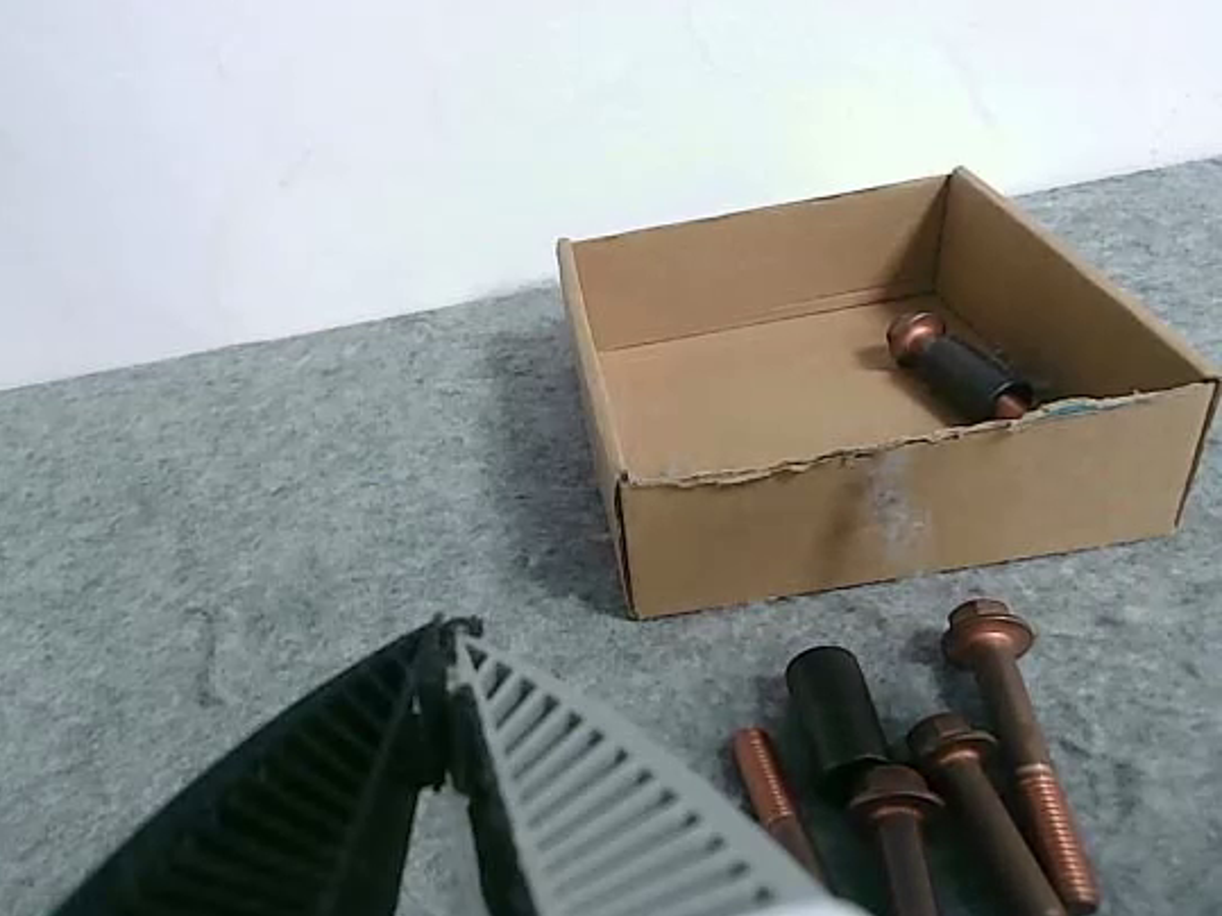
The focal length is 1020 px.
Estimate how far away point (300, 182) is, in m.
0.433
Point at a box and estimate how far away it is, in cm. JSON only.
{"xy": [858, 475], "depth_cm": 25.8}
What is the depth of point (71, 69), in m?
0.401
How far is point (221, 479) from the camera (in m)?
0.383
